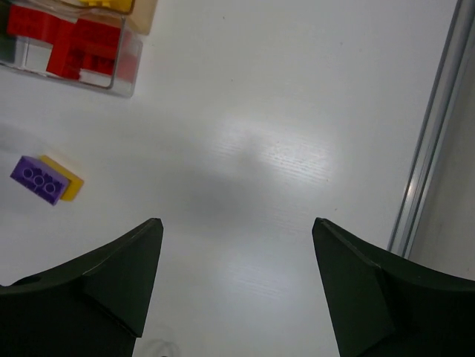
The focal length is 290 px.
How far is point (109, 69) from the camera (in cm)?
35.5
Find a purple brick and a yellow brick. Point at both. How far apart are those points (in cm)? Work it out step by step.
Purple brick: pixel (32, 172), depth ≈ 35.1 cm
Yellow brick: pixel (76, 182), depth ≈ 38.1 cm
Offset across the image ≈ 3.9 cm
Depth offset = 38.1 - 35.1 = 3.0 cm
Straight-line distance = √(offset across the image² + depth offset²) = √(3.9² + 3.0²) = 4.9 cm
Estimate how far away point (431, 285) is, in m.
0.064
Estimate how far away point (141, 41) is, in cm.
37.1
